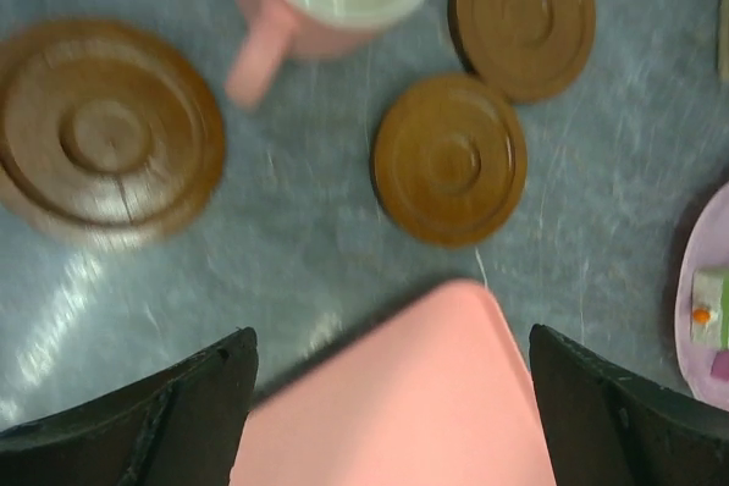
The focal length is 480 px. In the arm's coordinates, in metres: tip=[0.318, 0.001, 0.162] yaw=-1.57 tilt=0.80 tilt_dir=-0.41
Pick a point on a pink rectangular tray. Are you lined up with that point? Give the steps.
Pink rectangular tray: pixel (403, 456)
Where the gripper would land if lowered vertically: (297, 274)
Gap right in the picture ~ 0.070 m
Gap up in the picture ~ -0.133 m
Picture right, in the arm's axes = (cos(yaw), sin(yaw)) = (cos(-1.57), sin(-1.57)) = (0.001, -1.000)
Picture up, in the arm's axes = (-sin(yaw), cos(yaw)) = (1.000, 0.001)
Move = gap right * picture right + gap up * picture up = 0.070 * (0.001, -1.000) + (-0.133) * (1.000, 0.001) = (-0.133, -0.070) m
Target = tip + move = (0.318, 0.001) + (-0.133, -0.070) = (0.185, -0.069) m
Length of the move = sqrt((-0.133)**2 + (-0.070)**2) = 0.150 m
Lined up (within 0.02 m)? 0.150 >= 0.02, so no
